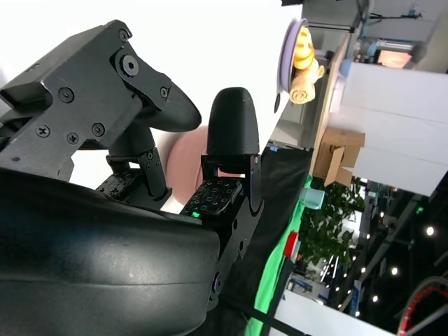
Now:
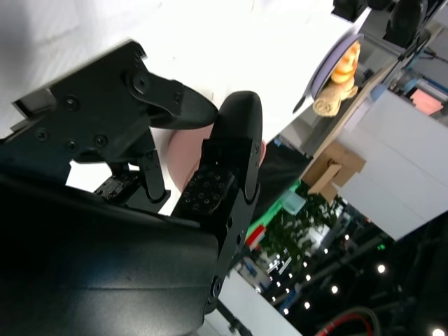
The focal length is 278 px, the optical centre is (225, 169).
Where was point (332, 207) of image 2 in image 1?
[354, 191]
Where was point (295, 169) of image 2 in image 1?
[301, 166]
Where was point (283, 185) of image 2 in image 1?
[296, 186]
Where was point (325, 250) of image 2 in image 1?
[367, 236]
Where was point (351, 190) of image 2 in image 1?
[364, 166]
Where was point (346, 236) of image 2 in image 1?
[381, 214]
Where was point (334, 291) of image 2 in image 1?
[395, 273]
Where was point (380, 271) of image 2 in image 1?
[430, 233]
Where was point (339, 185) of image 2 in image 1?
[350, 167]
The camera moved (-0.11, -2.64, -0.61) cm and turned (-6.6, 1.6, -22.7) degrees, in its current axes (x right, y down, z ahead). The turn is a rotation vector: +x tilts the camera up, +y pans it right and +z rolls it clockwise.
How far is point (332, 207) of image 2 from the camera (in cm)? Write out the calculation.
Same point in image 1: (354, 191)
Lens distortion: small
Corrected for the turn = (354, 191) rotated by (6.6, -1.6, 22.7) degrees = (332, 205)
Shift in y = 205 - 207 = -2 px, too small to triangulate
Estimated depth: about 411.1 cm
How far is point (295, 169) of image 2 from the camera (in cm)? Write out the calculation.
Same point in image 1: (301, 166)
Lens distortion: small
Corrected for the turn = (301, 166) rotated by (6.6, -1.6, 22.7) degrees = (295, 163)
Shift in y = 163 - 169 = -6 px, too small to triangulate
Estimated depth: about 114.5 cm
